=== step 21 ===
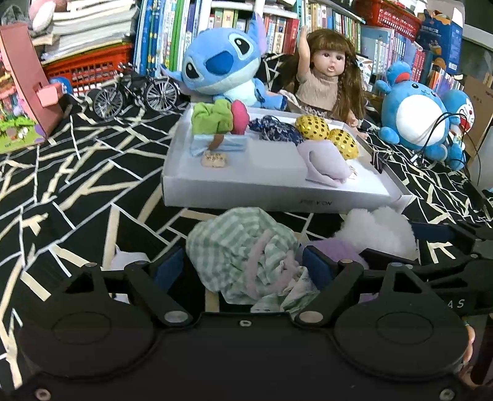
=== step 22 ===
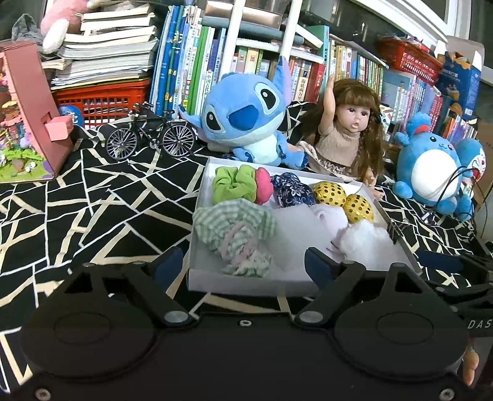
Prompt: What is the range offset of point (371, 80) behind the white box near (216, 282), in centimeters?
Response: 31.2

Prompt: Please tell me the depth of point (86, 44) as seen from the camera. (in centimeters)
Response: 27.5

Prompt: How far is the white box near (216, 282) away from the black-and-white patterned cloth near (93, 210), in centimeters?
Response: 19.6

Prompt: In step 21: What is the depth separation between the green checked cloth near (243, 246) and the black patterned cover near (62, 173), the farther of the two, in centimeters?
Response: 8.9

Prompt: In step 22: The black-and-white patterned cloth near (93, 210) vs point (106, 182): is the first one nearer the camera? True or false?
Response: True

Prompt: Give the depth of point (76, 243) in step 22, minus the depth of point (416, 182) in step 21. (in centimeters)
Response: -13.6

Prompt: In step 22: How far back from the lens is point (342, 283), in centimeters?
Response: 7.7

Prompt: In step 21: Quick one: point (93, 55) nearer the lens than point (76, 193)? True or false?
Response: False

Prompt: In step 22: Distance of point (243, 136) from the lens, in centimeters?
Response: 36.5

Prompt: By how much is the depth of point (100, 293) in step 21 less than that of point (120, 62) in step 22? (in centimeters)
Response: 25.2

